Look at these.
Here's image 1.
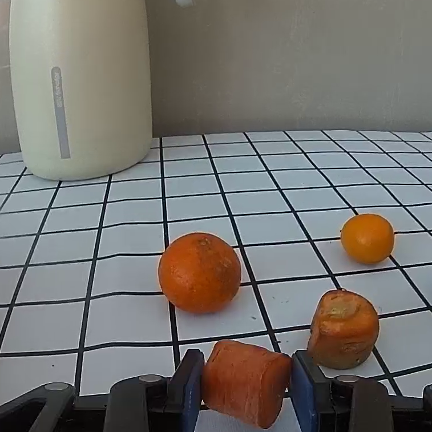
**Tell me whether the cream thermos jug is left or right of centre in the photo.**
left

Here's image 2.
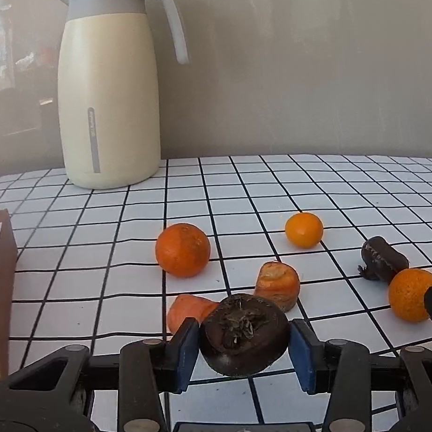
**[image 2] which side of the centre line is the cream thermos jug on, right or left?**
left

